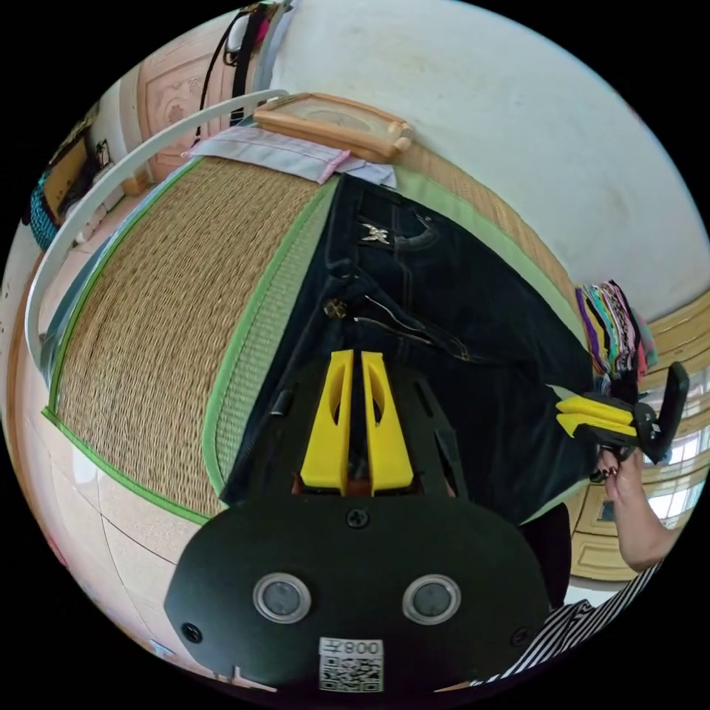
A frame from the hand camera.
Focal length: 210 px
**Question:** I want to know how far the spot at pixel 203,237 is from the camera.
a: 12 cm b: 18 cm
**Answer:** b

**Question:** I want to know how far the spot at pixel 505,313 is from the camera.
a: 19 cm b: 30 cm
**Answer:** b

**Question:** I want to know how far the spot at pixel 369,298 is from the camera.
a: 10 cm b: 46 cm c: 21 cm
**Answer:** c

**Question:** I want to know how far the spot at pixel 199,303 is from the camera.
a: 17 cm b: 12 cm
**Answer:** a

**Question:** I want to know how far the spot at pixel 258,321 is from the camera.
a: 78 cm b: 9 cm c: 19 cm d: 38 cm
**Answer:** c

